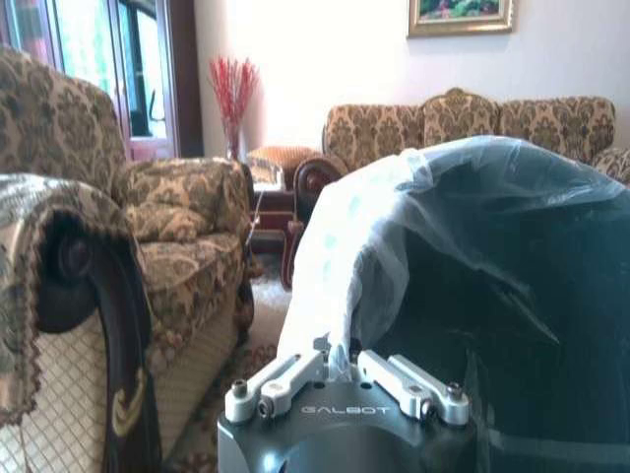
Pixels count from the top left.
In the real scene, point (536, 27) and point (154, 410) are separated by 3107 millimetres, point to point.
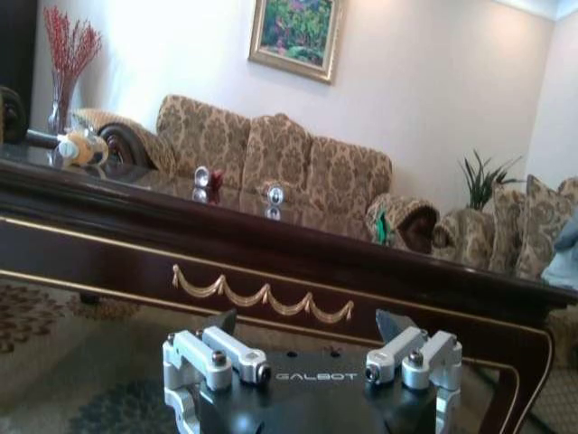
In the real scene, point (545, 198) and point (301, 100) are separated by 1946 millimetres, point to point.
